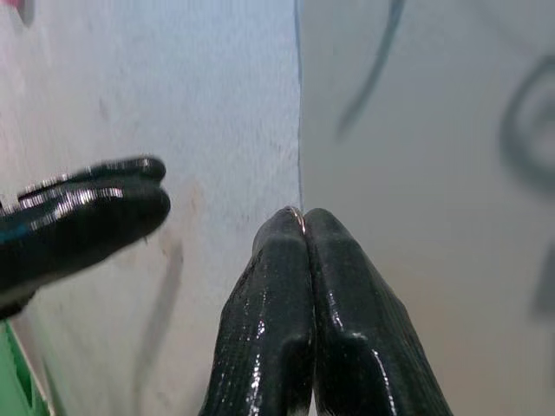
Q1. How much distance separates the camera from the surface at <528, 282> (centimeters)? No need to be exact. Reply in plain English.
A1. From where the picture was taken, the surface at <528, 282> is about 9 centimeters away.

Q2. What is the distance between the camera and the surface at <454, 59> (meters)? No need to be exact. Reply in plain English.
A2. The surface at <454, 59> appears at a camera distance of 0.09 meters.

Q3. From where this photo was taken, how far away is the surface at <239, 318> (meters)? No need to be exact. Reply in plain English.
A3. From where the picture was taken, the surface at <239, 318> is about 0.06 meters away.

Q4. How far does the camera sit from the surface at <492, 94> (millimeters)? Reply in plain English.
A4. The surface at <492, 94> sits 90 millimeters from the camera.

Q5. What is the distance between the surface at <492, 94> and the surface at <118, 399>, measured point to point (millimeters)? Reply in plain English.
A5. Measured point to point, the surface at <492, 94> and the surface at <118, 399> are 558 millimeters apart.

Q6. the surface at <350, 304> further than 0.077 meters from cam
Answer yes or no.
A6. no

